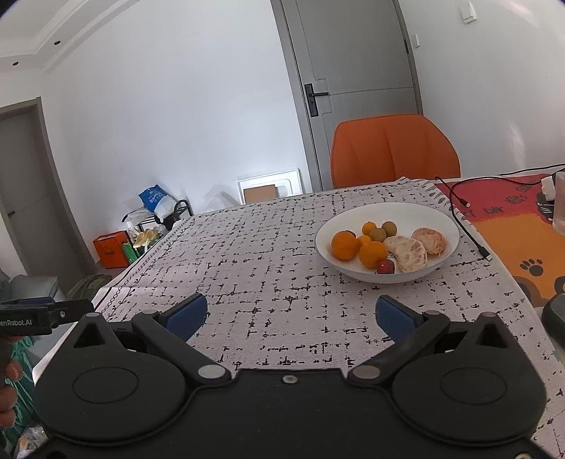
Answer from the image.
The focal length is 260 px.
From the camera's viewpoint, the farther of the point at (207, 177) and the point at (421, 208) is the point at (207, 177).
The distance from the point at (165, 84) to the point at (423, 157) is 6 ft.
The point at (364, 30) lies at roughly 4 ft from the camera.
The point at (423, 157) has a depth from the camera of 3 ft.
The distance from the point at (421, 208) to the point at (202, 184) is 6 ft.
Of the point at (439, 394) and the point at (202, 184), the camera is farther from the point at (202, 184).
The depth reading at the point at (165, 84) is 5 ft.
